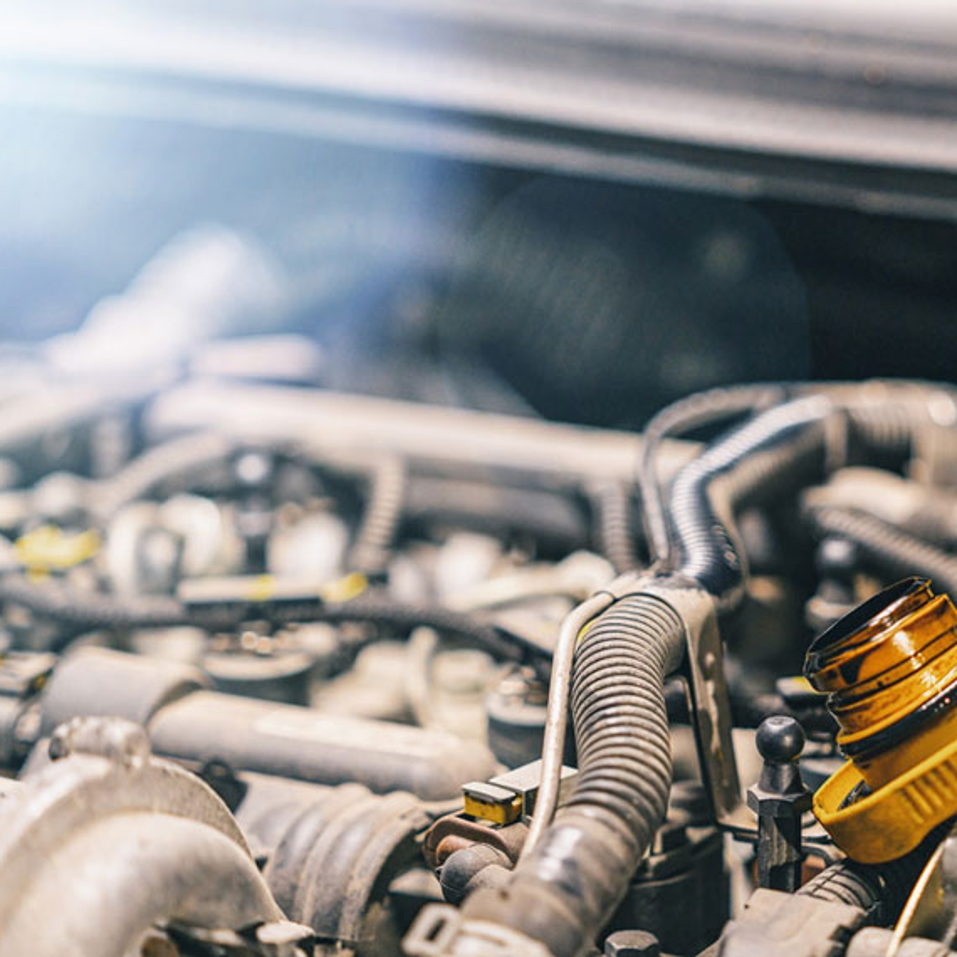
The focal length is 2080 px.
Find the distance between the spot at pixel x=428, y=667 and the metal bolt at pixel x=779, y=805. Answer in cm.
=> Close to 21.3 cm.
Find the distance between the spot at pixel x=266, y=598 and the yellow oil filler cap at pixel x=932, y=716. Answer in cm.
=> Close to 27.8 cm.
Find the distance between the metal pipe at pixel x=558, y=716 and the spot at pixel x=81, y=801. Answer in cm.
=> Close to 10.4 cm.
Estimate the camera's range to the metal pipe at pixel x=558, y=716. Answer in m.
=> The camera is 0.457 m from the metal pipe at pixel x=558, y=716.
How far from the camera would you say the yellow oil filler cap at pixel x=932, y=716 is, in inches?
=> 16.8 in from the camera.
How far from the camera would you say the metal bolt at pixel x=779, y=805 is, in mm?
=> 453 mm or so.
